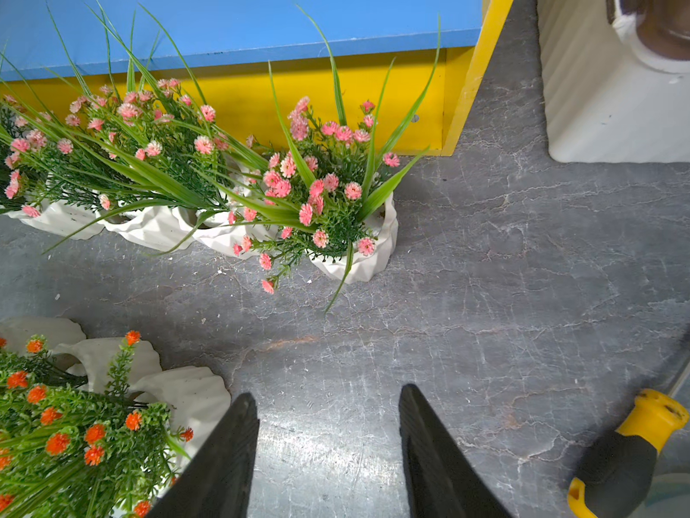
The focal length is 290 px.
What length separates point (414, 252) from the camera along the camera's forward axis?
1.010 feet

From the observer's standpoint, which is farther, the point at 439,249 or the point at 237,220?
the point at 439,249

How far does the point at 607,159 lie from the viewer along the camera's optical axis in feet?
0.929

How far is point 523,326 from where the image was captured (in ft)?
0.924

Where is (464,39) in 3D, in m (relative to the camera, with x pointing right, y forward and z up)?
(0.078, 0.193, 0.135)

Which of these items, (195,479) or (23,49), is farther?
(23,49)

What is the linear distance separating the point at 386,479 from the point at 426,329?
13.0cm

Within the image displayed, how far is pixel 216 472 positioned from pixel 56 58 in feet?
1.217

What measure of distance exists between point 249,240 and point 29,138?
168 mm

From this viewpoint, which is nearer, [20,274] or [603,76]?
[603,76]

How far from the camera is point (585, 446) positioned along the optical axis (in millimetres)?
258

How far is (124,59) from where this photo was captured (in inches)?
9.02

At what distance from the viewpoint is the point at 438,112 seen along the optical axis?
323mm

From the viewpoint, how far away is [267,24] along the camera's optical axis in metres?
0.213

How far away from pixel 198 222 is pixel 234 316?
0.119 m

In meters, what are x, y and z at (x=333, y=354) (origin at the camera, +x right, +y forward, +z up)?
(-0.013, 0.298, -0.090)

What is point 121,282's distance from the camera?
1.141ft

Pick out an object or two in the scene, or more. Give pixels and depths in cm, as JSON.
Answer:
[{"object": "yellow-handled screwdriver", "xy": [632, 448], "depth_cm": 23.5}]
